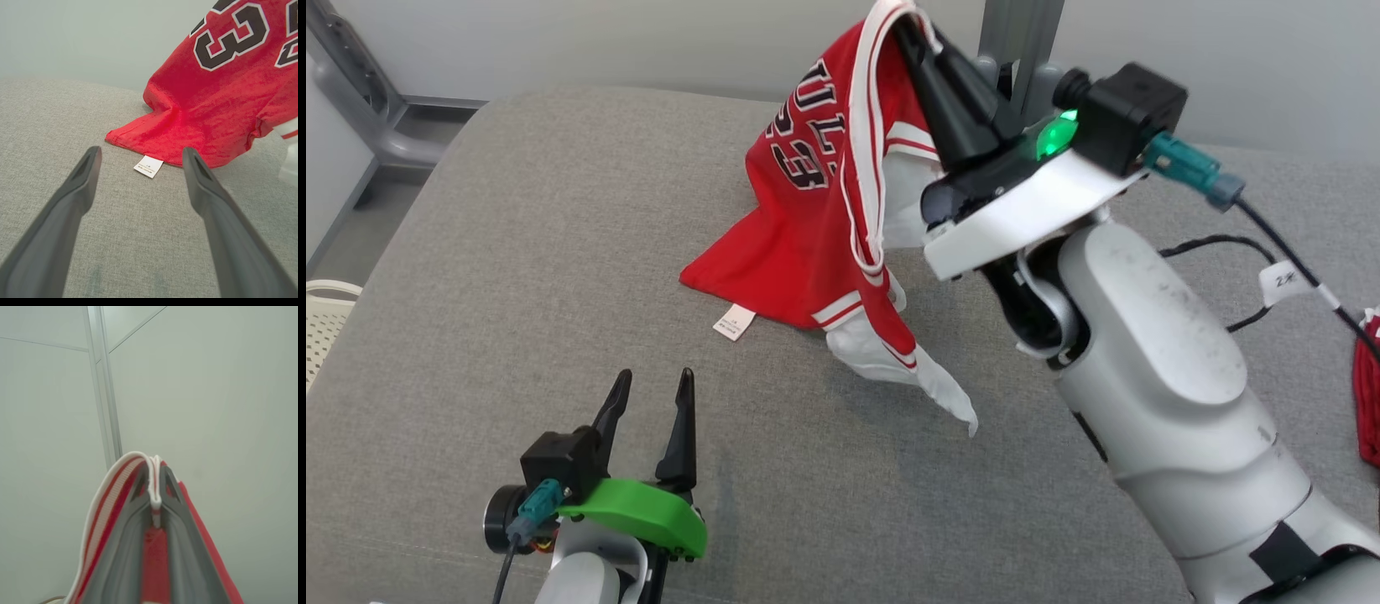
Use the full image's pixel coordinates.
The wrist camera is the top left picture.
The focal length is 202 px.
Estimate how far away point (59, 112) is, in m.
0.320
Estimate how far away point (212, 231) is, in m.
0.070
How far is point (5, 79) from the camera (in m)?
0.420
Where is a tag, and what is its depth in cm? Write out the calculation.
Pixel: (148, 166)
Endpoints: (139, 160), (158, 170)
Size in the image = sqrt((158 - 139)^2 + (170 - 160)^2) = 21 px
Real size: about 2.5 cm
Depth = focal length * real size / size in the image = 202 * 2.5 / 21 = 24.0 cm
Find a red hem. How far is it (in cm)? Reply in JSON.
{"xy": [185, 137], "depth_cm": 27.1}
